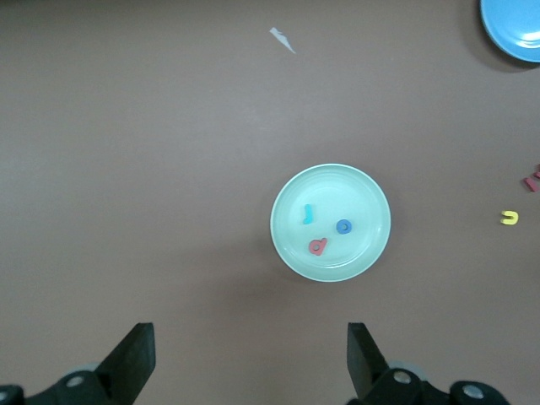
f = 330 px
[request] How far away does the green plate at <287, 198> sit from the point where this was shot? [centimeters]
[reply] 54.8
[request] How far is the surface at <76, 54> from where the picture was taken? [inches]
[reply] 20.7
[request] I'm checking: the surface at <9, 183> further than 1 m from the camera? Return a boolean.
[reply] False
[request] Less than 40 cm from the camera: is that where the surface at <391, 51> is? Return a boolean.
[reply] False
